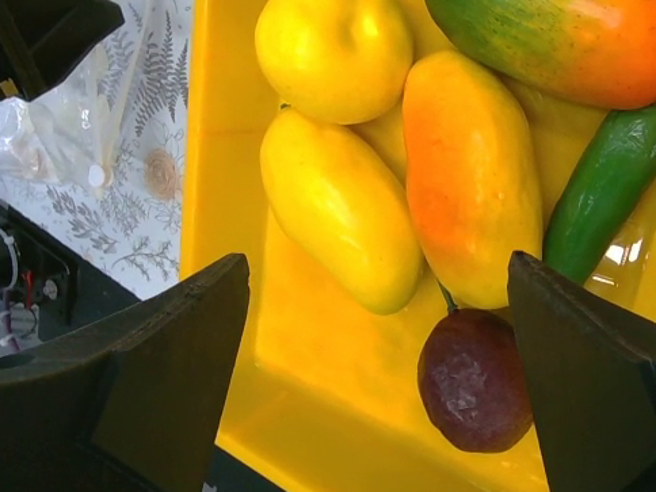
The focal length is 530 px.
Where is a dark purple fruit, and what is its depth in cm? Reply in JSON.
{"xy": [470, 373], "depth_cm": 23.6}
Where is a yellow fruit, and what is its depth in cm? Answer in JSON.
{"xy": [332, 33], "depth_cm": 23.3}
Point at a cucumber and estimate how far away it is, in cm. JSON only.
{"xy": [633, 142], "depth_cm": 20.7}
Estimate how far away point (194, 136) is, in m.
0.288
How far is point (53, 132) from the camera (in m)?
0.474
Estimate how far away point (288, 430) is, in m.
0.325
